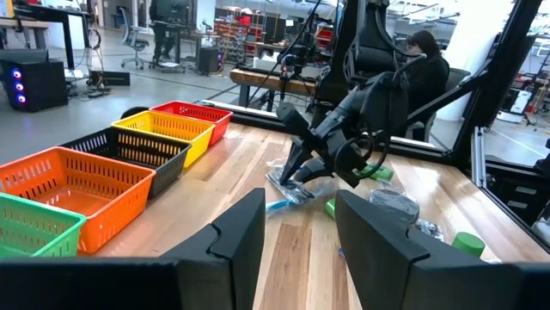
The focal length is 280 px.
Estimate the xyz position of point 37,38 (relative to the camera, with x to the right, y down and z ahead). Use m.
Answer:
(-3.029, -1.508, 3.490)

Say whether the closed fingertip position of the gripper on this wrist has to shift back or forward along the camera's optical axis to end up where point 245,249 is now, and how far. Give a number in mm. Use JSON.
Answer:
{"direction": "back", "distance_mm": 40}

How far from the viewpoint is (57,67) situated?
308.8 cm

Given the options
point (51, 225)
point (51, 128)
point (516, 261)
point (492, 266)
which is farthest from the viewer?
point (51, 128)

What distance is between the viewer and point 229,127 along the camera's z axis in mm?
734

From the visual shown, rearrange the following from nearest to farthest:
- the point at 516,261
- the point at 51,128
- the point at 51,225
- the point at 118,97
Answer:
the point at 51,225 → the point at 516,261 → the point at 51,128 → the point at 118,97

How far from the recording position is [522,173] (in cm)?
71.0

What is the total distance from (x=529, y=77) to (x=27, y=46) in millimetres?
6340

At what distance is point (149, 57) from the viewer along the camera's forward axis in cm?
441.4

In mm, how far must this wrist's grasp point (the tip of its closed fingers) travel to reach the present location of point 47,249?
231

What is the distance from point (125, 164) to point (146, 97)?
3905 mm

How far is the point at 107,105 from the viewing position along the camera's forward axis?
3.494 m

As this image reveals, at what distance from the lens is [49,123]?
2746 millimetres

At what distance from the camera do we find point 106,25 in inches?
166.90

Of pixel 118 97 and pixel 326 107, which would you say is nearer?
pixel 326 107

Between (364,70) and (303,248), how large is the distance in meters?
0.275

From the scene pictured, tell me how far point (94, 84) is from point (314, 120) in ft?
13.699

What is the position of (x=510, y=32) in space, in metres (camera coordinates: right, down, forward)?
(0.497, -0.267, 0.588)

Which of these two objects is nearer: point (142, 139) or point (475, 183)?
point (142, 139)

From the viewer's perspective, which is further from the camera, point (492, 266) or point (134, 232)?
point (134, 232)

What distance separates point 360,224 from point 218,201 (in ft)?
1.168

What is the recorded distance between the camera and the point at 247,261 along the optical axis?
2.92 inches

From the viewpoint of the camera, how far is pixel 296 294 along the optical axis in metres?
0.286

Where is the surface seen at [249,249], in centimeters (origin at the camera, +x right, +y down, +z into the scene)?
(-0.7, 2.4, 7.5)

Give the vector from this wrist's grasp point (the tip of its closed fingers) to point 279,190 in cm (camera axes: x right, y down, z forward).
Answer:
(-0.5, 3.7, 36.3)

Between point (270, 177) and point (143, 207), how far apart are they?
0.723ft

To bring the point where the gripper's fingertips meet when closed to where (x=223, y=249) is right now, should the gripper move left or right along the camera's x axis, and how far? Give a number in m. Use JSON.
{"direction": "left", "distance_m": 0.022}
